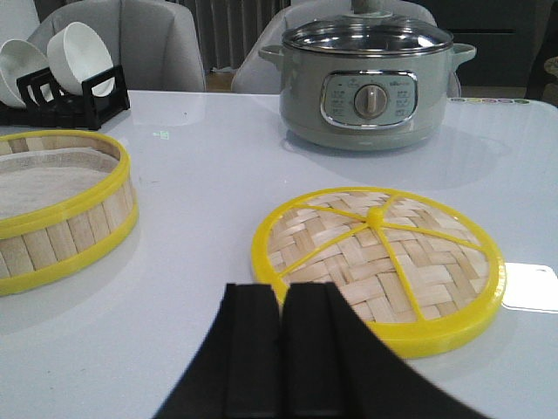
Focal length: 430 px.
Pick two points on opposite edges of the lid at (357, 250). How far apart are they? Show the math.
Actual size ~ 21.3 cm
Edge pixels: (272, 212), (495, 313)
Size in the image = sqrt((495 - 272)**2 + (313 - 212)**2) = 245 px
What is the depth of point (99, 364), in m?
0.30
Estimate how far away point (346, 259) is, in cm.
34.6
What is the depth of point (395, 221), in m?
0.39
